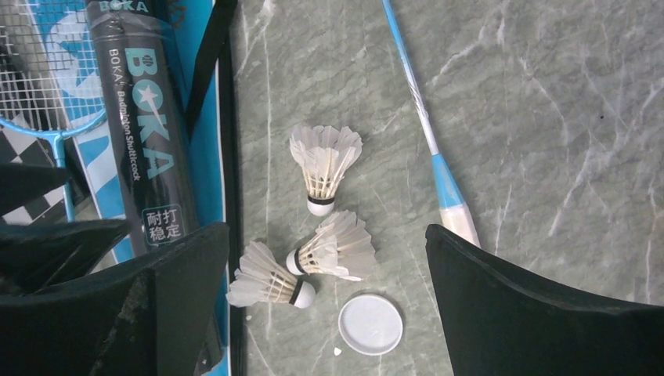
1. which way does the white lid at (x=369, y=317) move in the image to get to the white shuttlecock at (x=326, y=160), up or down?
Up
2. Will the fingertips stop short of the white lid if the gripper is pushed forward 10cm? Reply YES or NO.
NO
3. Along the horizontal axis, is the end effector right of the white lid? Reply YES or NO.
NO
